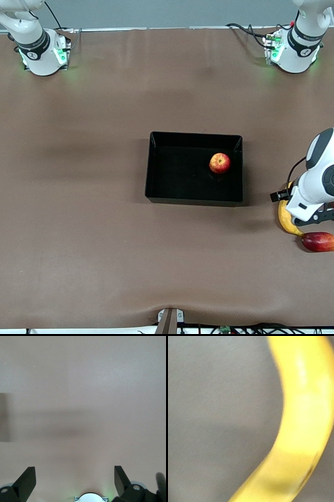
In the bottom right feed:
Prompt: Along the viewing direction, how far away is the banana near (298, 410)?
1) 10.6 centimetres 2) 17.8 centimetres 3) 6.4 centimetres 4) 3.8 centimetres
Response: 2) 17.8 centimetres

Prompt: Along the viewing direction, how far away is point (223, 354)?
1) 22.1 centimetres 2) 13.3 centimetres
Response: 1) 22.1 centimetres

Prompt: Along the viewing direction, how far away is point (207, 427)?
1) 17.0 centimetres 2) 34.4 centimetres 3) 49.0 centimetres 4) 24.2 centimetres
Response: 4) 24.2 centimetres

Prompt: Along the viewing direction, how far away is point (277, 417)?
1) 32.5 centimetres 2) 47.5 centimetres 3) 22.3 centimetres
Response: 3) 22.3 centimetres

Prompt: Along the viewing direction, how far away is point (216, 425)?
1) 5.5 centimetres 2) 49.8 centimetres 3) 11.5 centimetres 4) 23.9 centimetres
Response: 4) 23.9 centimetres

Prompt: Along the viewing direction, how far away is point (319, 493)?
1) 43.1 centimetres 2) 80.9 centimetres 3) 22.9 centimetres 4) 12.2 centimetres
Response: 3) 22.9 centimetres

